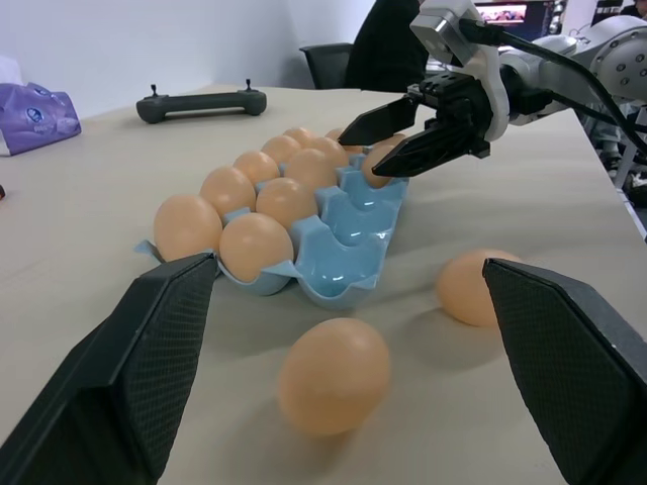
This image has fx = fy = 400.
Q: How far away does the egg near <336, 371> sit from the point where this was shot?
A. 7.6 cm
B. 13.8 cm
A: B. 13.8 cm
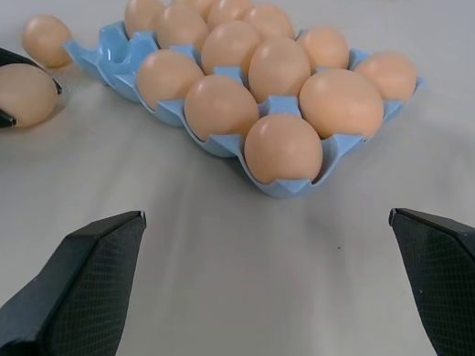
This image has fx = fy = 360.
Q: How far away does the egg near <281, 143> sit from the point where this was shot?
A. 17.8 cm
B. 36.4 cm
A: A. 17.8 cm
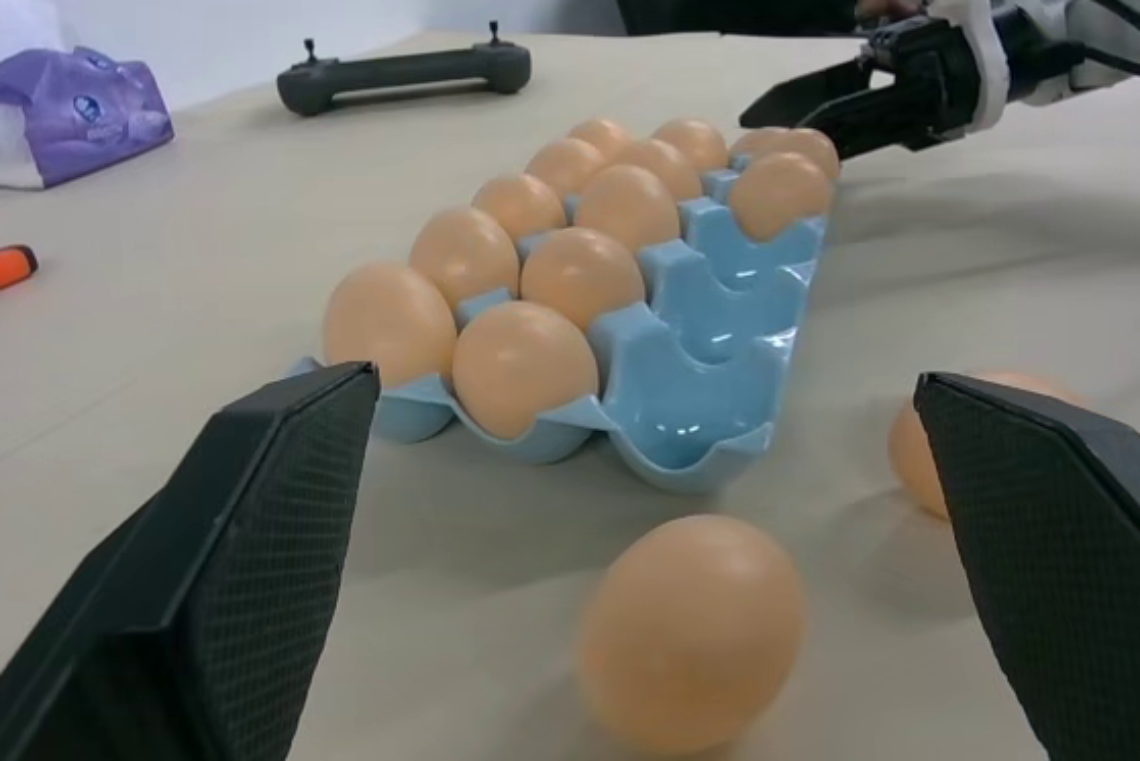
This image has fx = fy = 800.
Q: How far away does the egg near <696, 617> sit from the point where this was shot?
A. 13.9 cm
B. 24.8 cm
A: A. 13.9 cm
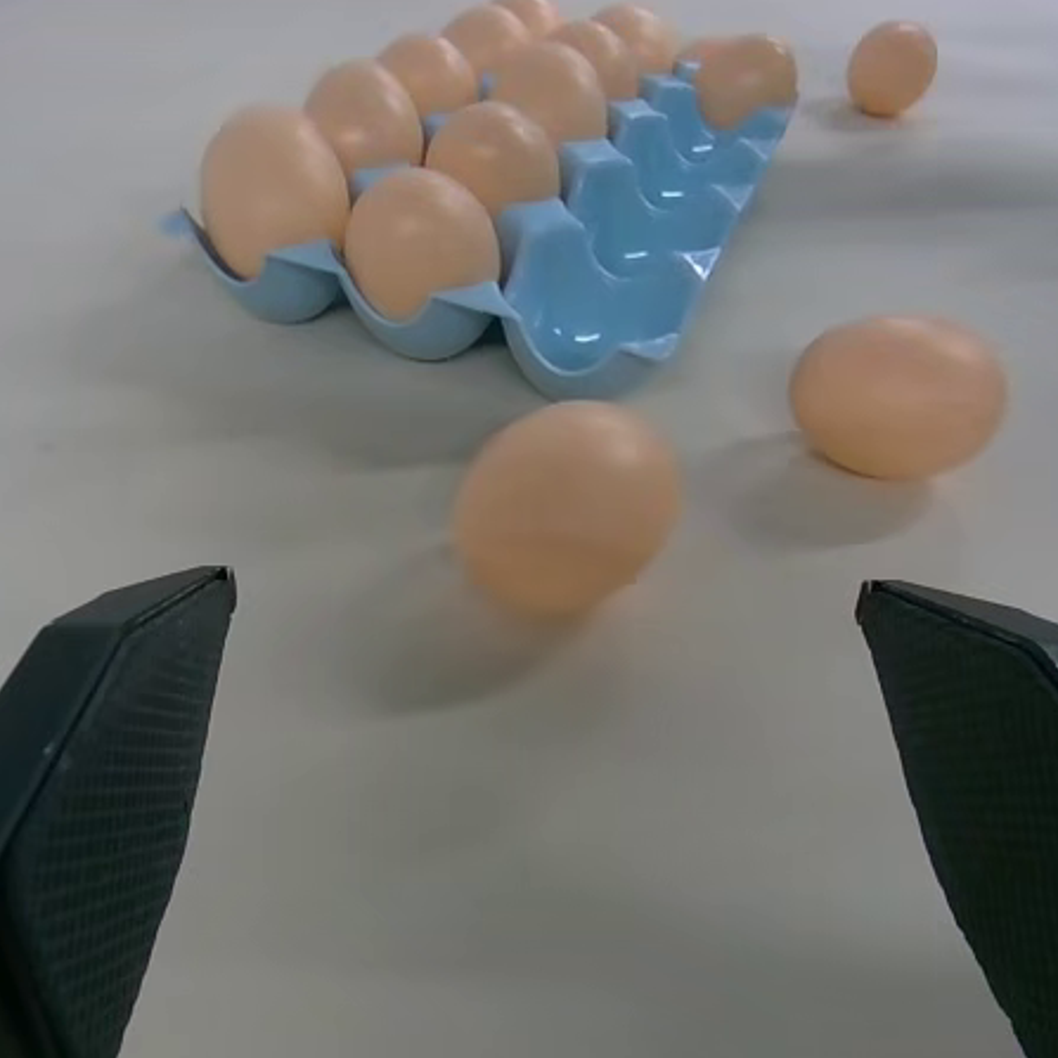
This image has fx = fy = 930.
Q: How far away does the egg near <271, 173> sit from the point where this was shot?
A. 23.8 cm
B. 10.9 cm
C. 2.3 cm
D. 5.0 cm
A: A. 23.8 cm
